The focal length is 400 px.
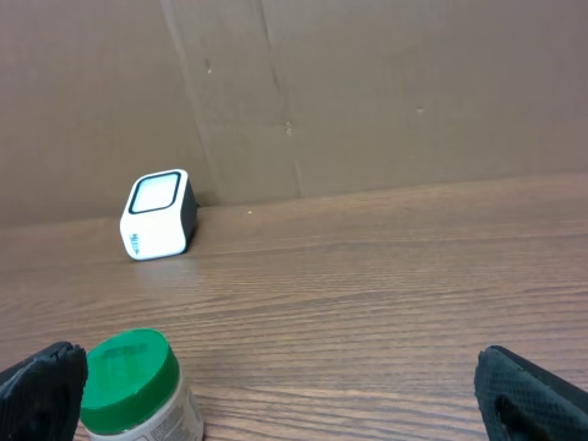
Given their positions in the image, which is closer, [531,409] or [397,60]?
[531,409]

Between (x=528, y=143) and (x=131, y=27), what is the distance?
23.83 inches

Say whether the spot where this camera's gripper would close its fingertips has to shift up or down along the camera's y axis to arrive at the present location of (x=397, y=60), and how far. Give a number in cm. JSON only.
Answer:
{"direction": "up", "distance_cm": 25.2}

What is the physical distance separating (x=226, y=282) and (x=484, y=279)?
0.28 meters

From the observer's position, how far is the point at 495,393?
8.9 cm

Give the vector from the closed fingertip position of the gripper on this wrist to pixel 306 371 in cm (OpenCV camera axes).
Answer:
(1.2, 9.2, 23.7)

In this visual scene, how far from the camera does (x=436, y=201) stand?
1.842 feet

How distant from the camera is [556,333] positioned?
318 millimetres

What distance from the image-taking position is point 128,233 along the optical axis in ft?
1.81

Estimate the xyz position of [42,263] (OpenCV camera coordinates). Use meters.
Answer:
(-0.409, 0.071, 0.636)

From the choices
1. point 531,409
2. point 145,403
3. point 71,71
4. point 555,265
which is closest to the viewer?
point 531,409

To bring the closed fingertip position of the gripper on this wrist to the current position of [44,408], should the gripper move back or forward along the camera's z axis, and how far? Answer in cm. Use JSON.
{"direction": "back", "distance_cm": 1.8}

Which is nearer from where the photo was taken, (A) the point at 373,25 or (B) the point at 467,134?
(A) the point at 373,25

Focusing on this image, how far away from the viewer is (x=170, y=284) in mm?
498

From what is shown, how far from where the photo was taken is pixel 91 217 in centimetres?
79.8

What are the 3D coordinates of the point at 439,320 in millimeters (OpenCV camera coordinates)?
(129, 89, 356)

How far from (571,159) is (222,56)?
0.52 metres

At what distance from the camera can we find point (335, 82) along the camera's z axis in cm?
57.2

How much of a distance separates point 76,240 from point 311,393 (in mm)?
561

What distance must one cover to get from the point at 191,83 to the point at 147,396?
0.50 meters

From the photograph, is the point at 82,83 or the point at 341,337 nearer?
the point at 341,337

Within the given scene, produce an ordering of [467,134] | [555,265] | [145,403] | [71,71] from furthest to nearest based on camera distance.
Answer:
[71,71]
[467,134]
[555,265]
[145,403]

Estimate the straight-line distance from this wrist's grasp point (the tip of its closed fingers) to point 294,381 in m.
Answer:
0.25

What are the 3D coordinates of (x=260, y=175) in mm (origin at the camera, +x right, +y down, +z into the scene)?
(-57, -75, 669)

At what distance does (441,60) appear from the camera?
0.53 m

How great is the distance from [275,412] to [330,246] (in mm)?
241

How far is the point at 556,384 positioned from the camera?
73 millimetres
